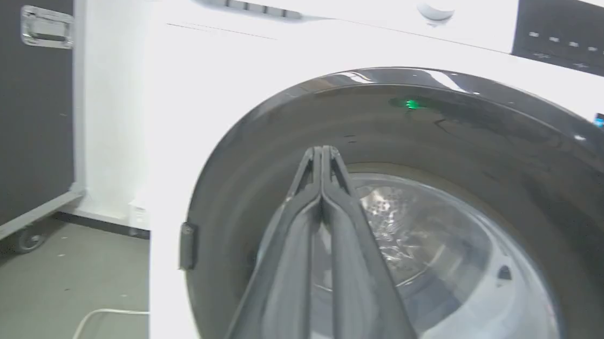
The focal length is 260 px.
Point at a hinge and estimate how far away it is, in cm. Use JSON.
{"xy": [188, 244], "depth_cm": 31.4}
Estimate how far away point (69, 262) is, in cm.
82.8
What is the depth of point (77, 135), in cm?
88.7
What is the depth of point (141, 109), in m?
0.895
